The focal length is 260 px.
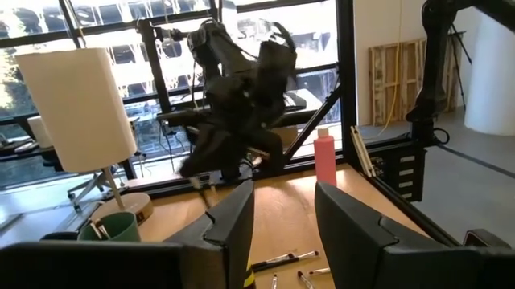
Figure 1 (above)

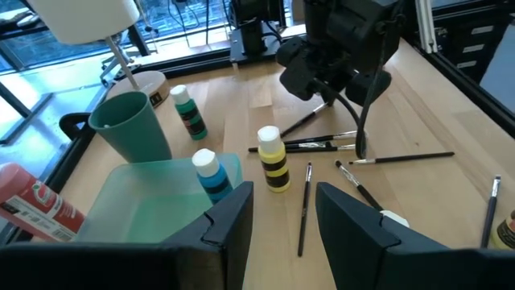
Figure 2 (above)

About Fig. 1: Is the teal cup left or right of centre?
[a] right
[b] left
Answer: b
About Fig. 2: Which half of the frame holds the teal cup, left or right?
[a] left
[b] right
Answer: a
